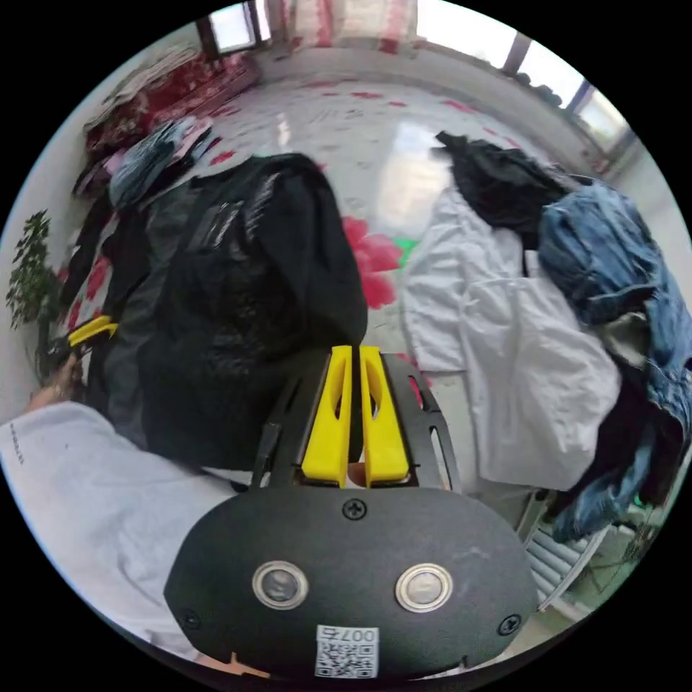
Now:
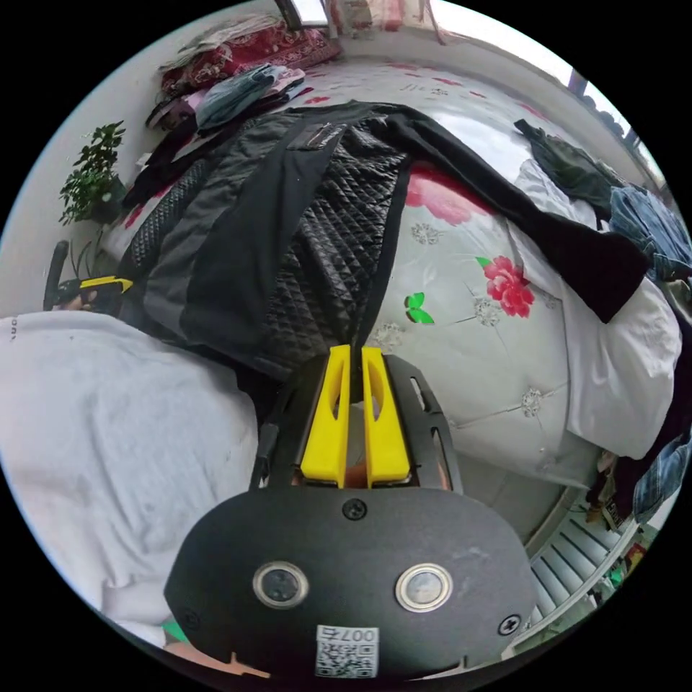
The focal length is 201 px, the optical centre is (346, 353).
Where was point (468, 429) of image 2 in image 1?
hidden
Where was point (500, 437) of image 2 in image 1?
hidden
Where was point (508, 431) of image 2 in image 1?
hidden
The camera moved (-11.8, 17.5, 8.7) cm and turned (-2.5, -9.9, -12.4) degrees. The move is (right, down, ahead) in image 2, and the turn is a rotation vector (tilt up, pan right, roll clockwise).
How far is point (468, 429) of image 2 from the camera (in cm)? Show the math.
In image 1: hidden, so can't triangulate
Estimated depth: about 25.8 cm
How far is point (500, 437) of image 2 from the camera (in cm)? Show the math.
In image 1: hidden, so can't triangulate
Estimated depth: about 24.7 cm
